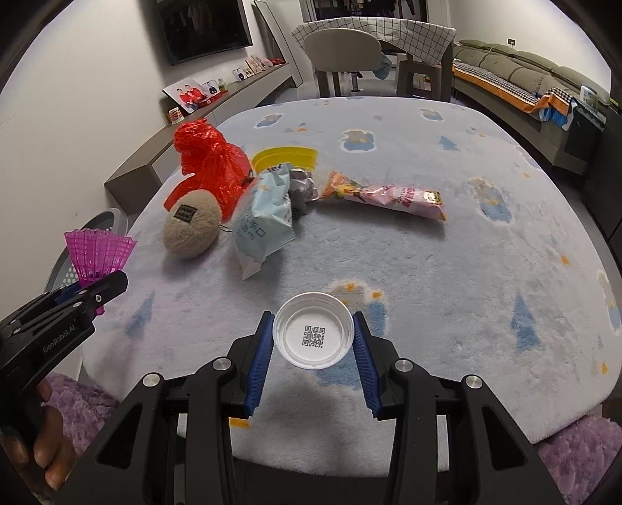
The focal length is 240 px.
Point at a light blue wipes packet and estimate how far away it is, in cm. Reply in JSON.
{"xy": [264, 217], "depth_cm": 16.7}
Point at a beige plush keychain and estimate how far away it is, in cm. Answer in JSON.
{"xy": [191, 225], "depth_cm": 20.5}
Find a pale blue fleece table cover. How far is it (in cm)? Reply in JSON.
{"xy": [447, 272], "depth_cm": 17.7}
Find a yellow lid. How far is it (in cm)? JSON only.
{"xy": [283, 157], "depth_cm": 22.7}
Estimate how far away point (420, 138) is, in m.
0.320
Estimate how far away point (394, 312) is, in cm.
16.6
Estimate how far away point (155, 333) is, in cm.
18.0
